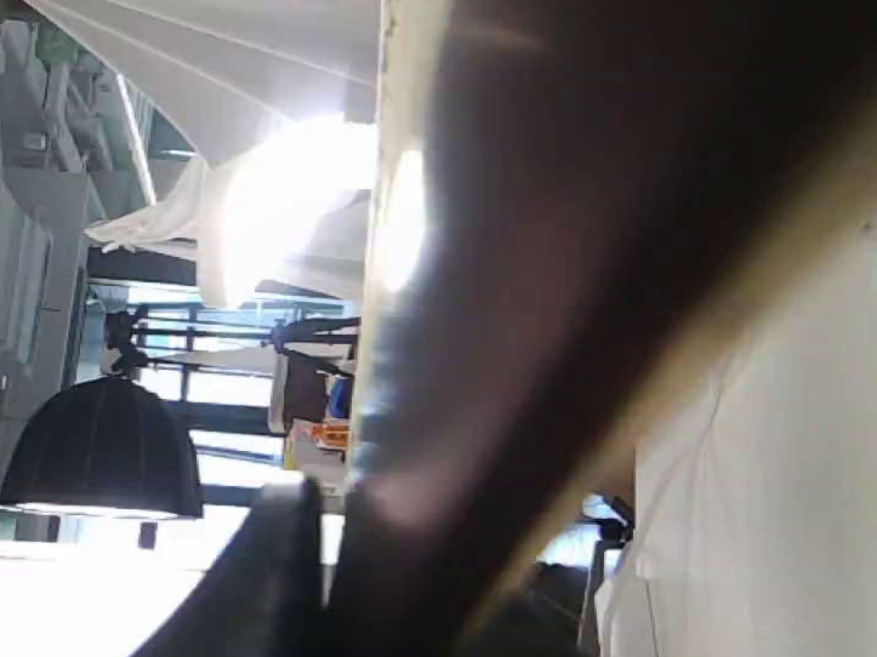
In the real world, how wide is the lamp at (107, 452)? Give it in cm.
63.3 cm
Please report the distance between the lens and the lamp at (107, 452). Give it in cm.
387.4 cm
